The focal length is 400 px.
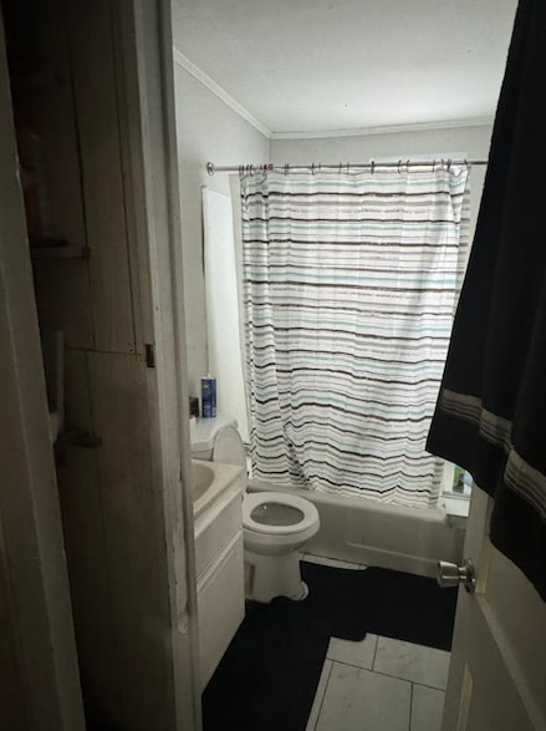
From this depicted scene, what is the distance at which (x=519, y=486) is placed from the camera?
432 mm

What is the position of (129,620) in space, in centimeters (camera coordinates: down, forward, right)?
(65, 103, -36)

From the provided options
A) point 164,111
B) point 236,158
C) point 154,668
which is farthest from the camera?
point 236,158

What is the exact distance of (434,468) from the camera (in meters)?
2.01

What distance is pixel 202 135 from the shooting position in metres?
1.90

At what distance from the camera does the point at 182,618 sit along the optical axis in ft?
3.37

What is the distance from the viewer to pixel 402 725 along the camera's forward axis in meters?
1.33

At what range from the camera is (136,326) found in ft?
2.84

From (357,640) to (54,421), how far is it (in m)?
1.58

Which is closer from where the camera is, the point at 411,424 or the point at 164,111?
the point at 164,111

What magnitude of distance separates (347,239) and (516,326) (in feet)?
5.02

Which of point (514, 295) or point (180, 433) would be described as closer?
point (514, 295)

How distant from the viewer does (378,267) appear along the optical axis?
1896 mm

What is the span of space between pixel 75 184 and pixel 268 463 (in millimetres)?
1779

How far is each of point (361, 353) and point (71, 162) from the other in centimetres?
145

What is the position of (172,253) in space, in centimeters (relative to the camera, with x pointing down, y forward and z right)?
(-23, 87, -20)

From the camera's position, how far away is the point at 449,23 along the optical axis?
779mm

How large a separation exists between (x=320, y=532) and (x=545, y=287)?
2.10 m

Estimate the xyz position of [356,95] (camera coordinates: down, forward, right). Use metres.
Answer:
(-1.08, 1.65, 0.35)

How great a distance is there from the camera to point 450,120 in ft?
6.63

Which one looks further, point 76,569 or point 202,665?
point 202,665

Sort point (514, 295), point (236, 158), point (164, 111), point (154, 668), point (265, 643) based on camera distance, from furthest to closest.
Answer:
point (236, 158)
point (265, 643)
point (154, 668)
point (164, 111)
point (514, 295)

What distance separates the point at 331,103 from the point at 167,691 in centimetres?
220
